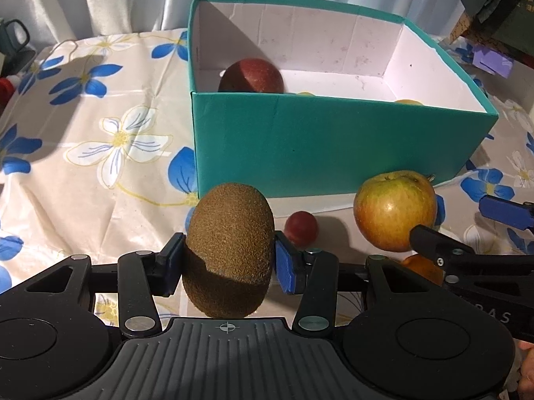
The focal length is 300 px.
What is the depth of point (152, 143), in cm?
28.6
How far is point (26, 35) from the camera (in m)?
0.406
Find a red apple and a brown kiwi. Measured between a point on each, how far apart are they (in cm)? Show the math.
Red apple: at (248, 75), depth ~ 25.7 cm
Brown kiwi: at (228, 254), depth ~ 12.0 cm
Gap in the image plane ~ 12.1 cm
Depth gap = 25.7 - 12.0 = 13.7 cm
Straight-line distance = sqrt(gap in the image plane**2 + depth gap**2) = sqrt(12.1**2 + 13.7**2) = 18.3 cm
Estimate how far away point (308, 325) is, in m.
0.060
